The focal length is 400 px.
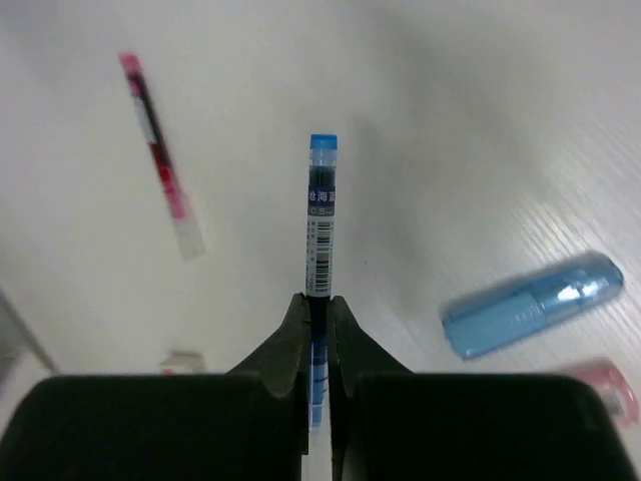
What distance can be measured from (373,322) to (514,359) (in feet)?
0.258

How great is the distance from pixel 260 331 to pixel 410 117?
0.166 meters

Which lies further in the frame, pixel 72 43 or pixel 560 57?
pixel 72 43

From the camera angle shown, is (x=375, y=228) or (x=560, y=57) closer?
(x=560, y=57)

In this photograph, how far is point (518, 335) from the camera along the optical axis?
19.6 centimetres

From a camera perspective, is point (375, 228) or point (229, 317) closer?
point (375, 228)

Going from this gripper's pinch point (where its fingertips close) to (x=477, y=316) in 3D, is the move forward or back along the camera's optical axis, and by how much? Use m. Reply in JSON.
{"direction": "forward", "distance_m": 0.051}

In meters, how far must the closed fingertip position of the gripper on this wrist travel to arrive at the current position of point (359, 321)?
0.096

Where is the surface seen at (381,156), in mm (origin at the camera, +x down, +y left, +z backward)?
(-48, -29, -213)

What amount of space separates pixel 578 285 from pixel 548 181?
5.0 cm

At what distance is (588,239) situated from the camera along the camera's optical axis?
0.184 m

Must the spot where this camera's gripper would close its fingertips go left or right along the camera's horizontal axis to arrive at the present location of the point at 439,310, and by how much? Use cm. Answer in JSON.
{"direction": "right", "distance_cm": 6.5}

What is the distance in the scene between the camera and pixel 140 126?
27.1cm

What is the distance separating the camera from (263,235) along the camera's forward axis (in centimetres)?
25.1

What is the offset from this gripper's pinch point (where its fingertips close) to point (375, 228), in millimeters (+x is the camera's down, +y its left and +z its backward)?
(-31, -29, -74)

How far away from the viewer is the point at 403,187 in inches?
8.34

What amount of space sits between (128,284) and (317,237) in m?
0.235

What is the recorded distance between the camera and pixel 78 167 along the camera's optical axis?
0.990ft

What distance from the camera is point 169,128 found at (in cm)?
26.1

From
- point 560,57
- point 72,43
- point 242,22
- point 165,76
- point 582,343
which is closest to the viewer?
point 560,57

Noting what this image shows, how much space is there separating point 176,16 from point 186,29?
0.036 ft

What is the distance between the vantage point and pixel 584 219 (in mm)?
183

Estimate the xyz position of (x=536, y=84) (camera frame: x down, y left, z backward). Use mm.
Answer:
(-74, -96, -179)

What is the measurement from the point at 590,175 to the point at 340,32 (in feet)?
0.466

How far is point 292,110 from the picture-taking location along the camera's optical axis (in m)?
0.226

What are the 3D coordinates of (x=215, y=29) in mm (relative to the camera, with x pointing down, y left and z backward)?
(-129, 67, -233)

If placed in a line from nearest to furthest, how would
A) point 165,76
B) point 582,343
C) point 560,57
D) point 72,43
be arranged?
point 560,57 < point 582,343 < point 165,76 < point 72,43
